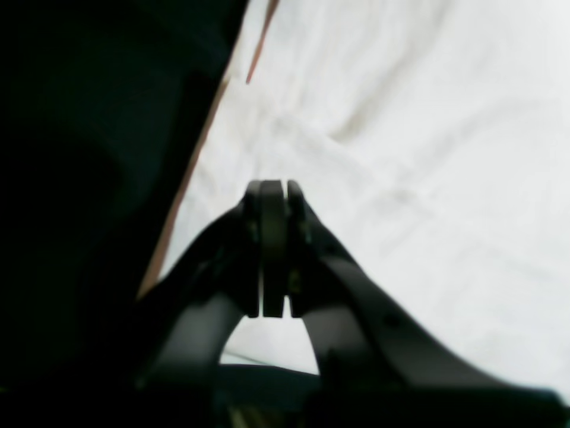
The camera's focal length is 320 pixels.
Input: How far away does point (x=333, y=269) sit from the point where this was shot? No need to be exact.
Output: 0.08 m.
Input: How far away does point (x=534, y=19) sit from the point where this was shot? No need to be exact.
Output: 0.26 m.
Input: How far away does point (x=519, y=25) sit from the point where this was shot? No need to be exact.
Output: 0.25 m.
